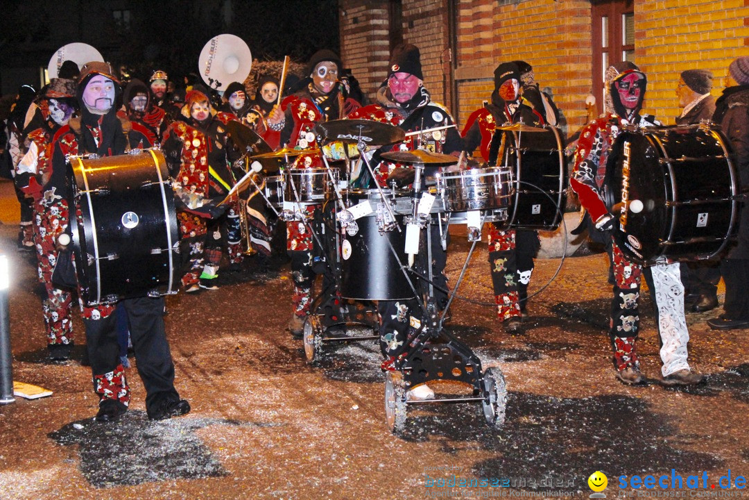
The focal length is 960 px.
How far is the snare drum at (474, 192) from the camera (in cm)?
508.6
